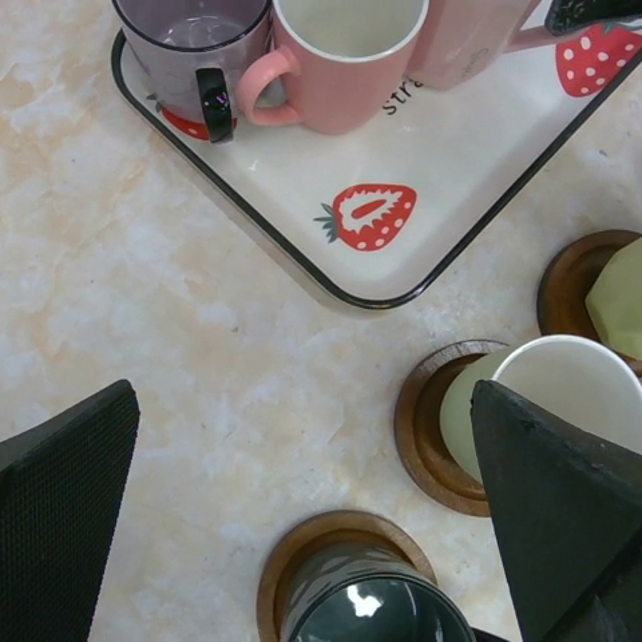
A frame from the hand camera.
- how far ahead of the gripper tips is the strawberry-print tray seen at x=371, y=201 along its axis
Round it. Reply in plain English.
- 9 in along the approach axis.
- sideways move needed to align with the strawberry-print tray seen at x=371, y=201? Round it. Reply in plain English.
- About 2 in to the right, I think.
